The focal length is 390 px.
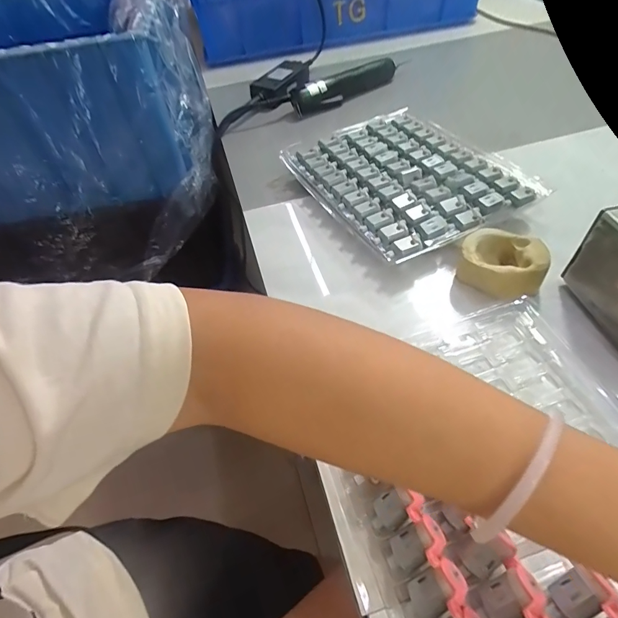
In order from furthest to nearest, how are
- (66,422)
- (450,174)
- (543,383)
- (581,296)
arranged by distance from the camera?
(450,174) > (581,296) > (543,383) > (66,422)

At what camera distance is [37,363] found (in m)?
0.126

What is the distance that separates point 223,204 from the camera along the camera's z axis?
27.50 inches

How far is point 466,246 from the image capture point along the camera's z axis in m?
0.348

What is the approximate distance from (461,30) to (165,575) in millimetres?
1176

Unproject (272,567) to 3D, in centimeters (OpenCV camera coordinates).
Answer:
(-4.6, 32.0, 47.5)

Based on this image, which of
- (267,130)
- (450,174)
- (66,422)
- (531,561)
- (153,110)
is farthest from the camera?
(267,130)

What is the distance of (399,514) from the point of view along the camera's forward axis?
226 millimetres

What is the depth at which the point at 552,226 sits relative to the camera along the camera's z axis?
1.342 ft

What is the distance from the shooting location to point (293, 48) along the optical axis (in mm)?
851

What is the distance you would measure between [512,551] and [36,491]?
23.1cm

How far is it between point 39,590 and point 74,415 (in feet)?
1.004

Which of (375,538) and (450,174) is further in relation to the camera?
(450,174)

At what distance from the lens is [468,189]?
16.07 inches

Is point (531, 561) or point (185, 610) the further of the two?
point (185, 610)

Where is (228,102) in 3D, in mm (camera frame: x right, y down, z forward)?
(-169, -432, 803)

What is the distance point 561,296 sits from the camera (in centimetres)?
34.6

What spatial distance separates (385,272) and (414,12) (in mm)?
811

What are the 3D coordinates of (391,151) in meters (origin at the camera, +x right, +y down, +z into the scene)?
(0.101, -0.195, 0.477)

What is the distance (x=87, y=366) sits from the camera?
0.135 meters

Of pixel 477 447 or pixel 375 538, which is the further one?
pixel 375 538

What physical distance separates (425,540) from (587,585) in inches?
3.13

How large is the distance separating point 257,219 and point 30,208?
1.111 feet
